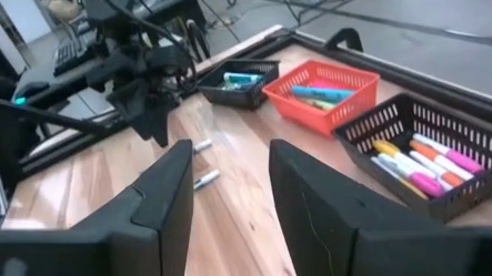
Q: In the camera on the hand, the marker at <465, 163> is how much up or down from the gripper center line?
A: down: 149 mm
Q: Estimate how much forward motion is left before the fingertips draw even with the marker at <465, 163>.
A: approximately 228 mm
Q: Moving forward 500 mm along where it's aimed, does the hand stay short of the black basket at <403, 115>? Yes or no?
A: no
Q: Should the TCP slide left or right to align with the black basket at <403, 115>?
A: right
Q: In the left-right direction, how far is the marker at <465, 163> from the fingers?
A: right: 272 mm
